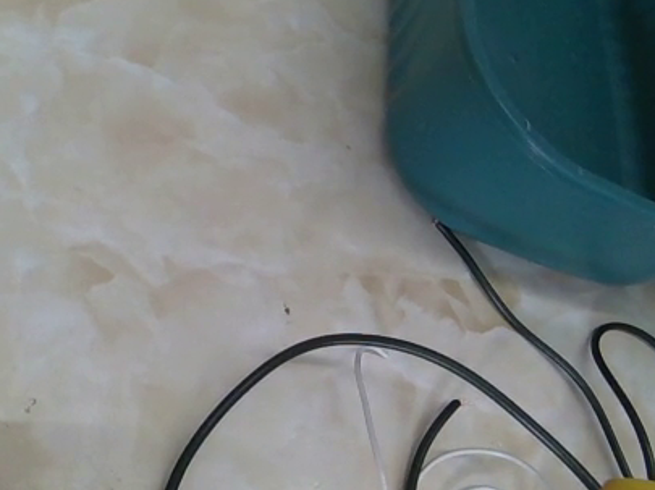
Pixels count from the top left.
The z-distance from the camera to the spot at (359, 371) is 20.6 cm.
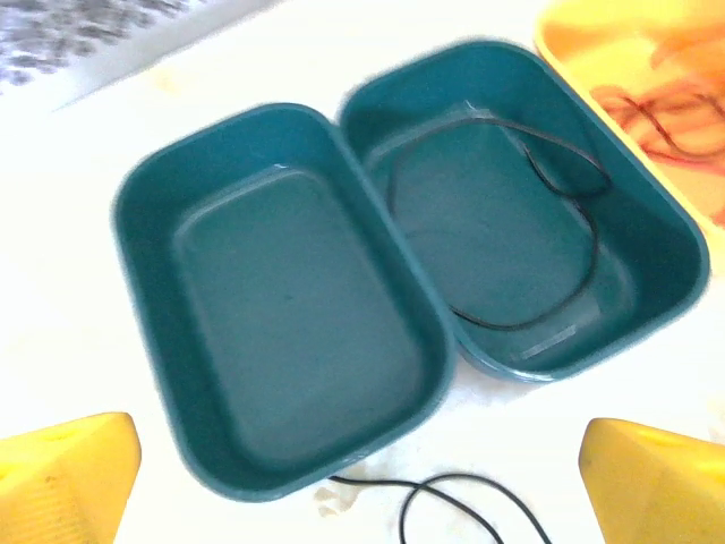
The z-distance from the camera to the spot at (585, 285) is 31.8 cm.
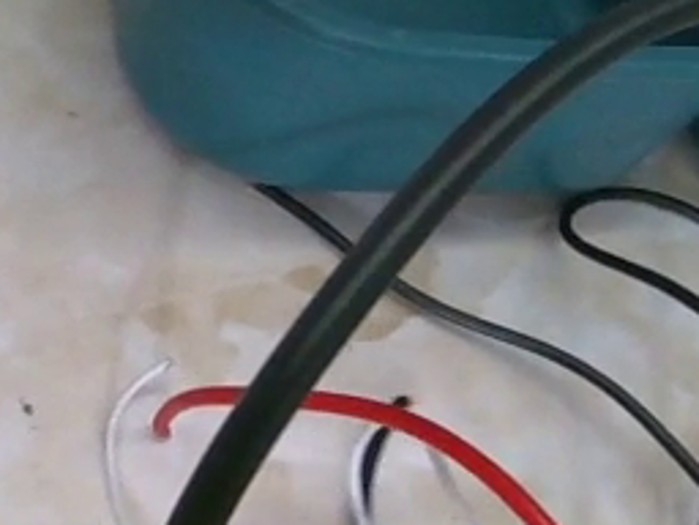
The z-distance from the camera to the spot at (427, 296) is 25.1 cm.
